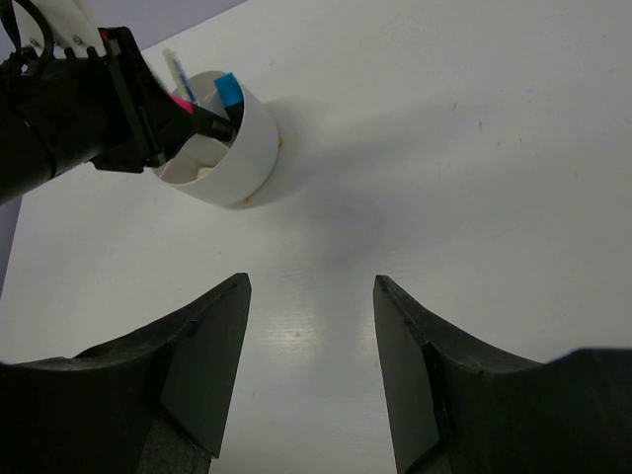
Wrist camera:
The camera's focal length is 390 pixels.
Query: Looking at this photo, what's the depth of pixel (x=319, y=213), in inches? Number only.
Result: 17.9
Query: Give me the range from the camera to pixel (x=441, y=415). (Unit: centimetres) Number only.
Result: 6.1
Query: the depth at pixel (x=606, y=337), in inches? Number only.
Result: 12.2
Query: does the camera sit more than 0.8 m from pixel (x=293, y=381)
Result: No.
